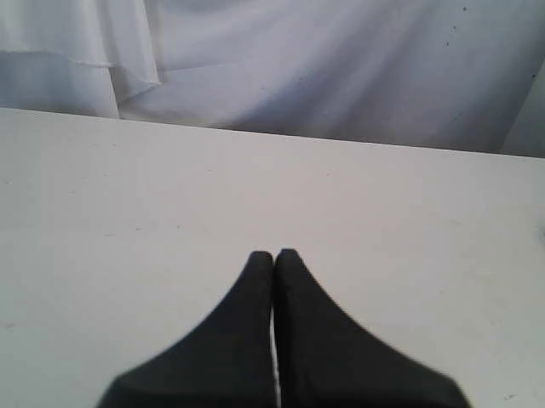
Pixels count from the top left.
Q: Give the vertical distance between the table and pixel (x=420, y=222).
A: 0.000m.
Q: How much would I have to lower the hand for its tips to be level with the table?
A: 0.187m.
